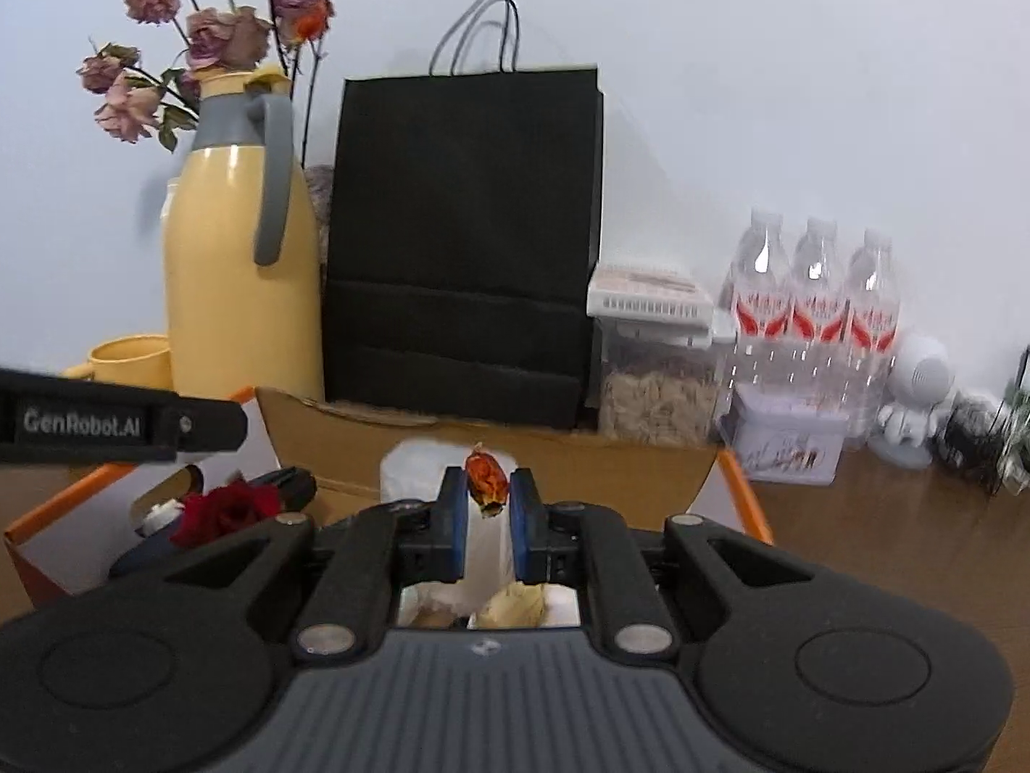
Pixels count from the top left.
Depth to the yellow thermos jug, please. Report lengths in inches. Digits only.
14.4
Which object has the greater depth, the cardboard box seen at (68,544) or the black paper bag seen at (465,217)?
black paper bag
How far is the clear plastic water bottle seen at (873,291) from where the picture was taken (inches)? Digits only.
16.9
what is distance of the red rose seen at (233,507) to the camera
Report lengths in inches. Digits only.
7.9
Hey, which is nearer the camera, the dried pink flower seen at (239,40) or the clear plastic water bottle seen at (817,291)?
dried pink flower
